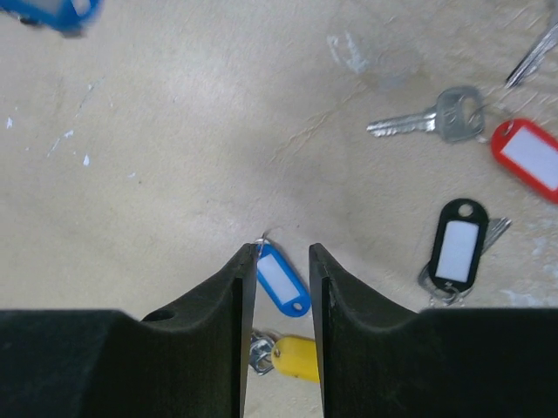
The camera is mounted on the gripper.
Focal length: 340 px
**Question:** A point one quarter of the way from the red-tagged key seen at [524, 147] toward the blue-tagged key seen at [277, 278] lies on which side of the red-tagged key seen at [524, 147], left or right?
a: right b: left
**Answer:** b

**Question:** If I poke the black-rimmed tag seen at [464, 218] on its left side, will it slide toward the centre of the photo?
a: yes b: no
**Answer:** b

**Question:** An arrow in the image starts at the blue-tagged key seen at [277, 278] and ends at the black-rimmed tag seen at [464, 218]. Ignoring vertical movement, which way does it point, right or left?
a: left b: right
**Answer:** b

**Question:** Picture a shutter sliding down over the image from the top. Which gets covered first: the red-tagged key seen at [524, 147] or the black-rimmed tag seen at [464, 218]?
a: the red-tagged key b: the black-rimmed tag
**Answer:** a

